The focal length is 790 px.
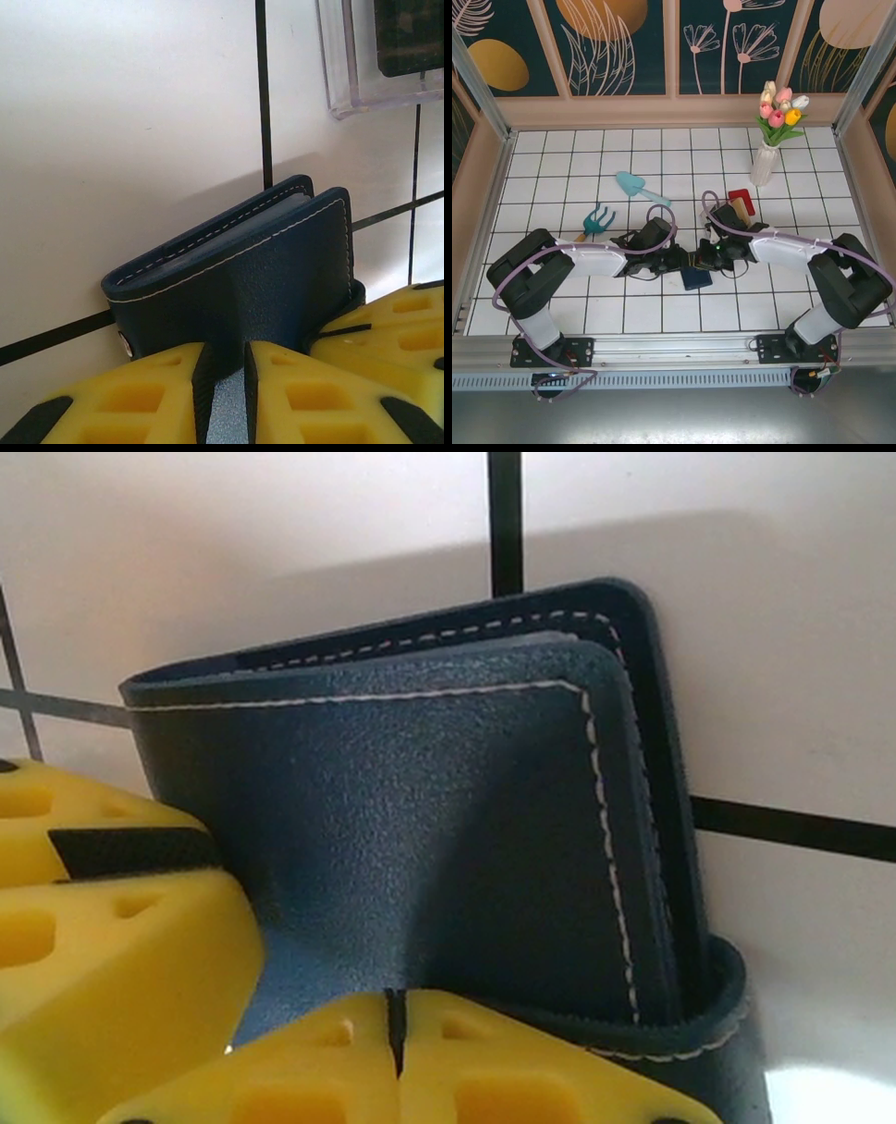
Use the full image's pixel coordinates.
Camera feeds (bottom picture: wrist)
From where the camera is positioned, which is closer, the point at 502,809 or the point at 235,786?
the point at 502,809

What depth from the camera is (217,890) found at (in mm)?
97

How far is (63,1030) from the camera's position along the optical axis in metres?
0.076

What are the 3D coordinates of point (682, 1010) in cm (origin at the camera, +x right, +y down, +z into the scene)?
(2.3, 2.2, 8.2)

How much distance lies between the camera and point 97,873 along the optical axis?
10.5cm

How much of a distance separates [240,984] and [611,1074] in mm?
51

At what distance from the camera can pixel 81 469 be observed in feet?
0.370

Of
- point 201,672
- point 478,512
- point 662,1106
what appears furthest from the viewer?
point 201,672

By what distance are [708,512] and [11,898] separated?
0.086m

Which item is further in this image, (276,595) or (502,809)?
(276,595)

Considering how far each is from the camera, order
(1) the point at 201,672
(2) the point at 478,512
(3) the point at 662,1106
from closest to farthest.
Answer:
(3) the point at 662,1106 < (2) the point at 478,512 < (1) the point at 201,672

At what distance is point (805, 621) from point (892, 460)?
1.5 centimetres

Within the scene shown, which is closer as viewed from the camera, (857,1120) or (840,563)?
(840,563)

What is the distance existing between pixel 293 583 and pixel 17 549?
59 mm

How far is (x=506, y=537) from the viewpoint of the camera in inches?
3.43

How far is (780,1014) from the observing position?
0.313 ft

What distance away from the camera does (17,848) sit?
100 millimetres

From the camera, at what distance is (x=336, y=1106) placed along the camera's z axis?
0.072m

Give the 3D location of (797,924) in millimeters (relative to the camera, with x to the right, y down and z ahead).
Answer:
(38, 15, 90)

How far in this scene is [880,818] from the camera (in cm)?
8.1

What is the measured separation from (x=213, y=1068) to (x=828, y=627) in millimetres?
70

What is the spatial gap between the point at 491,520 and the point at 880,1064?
7.4cm

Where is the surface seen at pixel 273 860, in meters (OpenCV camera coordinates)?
(-0.023, 0.009, 0.102)
